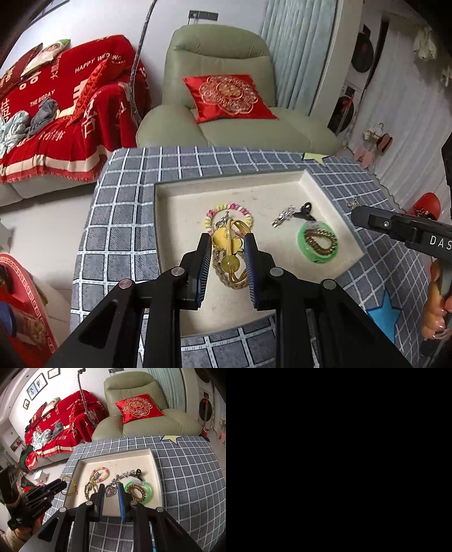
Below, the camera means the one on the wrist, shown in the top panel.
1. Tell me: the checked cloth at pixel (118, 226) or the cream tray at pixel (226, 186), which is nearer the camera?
checked cloth
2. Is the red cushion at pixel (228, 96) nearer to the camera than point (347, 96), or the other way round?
red cushion at pixel (228, 96)
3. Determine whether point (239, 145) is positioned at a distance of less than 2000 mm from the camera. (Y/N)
Y
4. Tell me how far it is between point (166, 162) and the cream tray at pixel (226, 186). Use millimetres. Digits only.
140
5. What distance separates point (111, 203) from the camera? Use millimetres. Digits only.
238
